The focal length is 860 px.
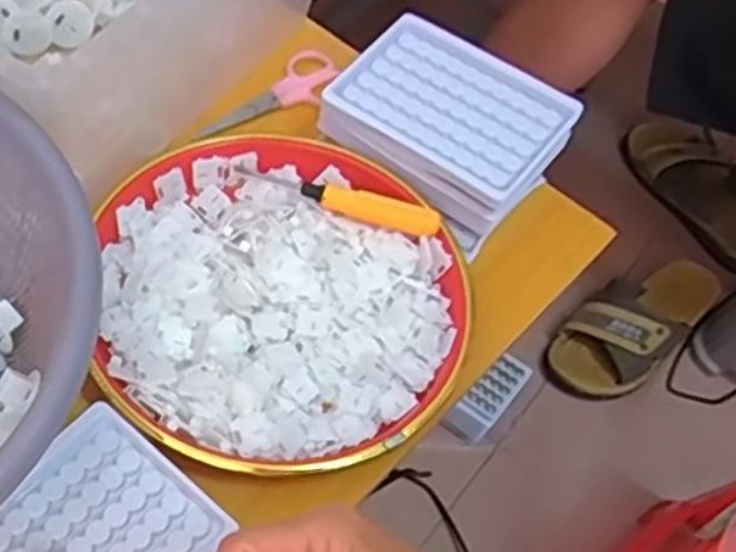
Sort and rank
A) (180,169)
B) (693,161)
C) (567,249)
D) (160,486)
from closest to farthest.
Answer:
(160,486)
(180,169)
(567,249)
(693,161)

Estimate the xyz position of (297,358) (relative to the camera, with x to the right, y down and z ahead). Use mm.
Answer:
(-39, 46, 466)

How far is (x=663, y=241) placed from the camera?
4.165ft

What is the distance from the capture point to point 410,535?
3.090 feet

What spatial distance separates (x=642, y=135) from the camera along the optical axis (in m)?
1.297

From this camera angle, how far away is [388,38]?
1.949ft

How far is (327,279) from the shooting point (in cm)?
49.5

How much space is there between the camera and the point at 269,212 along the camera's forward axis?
0.508 meters

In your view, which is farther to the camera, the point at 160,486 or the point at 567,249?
the point at 567,249

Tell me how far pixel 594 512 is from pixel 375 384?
0.661m

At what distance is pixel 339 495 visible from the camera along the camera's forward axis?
1.414 feet

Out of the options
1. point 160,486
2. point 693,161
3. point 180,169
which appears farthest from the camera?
point 693,161

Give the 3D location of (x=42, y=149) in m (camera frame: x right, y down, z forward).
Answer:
(-0.156, -0.060, 0.399)

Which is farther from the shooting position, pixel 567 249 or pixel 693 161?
pixel 693 161

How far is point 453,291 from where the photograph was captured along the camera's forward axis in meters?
0.510

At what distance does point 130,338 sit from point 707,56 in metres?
0.660

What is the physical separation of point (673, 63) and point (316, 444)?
2.141 ft

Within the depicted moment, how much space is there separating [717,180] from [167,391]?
103.1 centimetres

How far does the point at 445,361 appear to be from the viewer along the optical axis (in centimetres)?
48.3

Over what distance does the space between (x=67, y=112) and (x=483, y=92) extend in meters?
0.259

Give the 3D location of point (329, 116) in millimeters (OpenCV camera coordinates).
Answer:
(-28, -96, 556)

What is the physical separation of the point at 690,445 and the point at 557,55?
18.64 inches
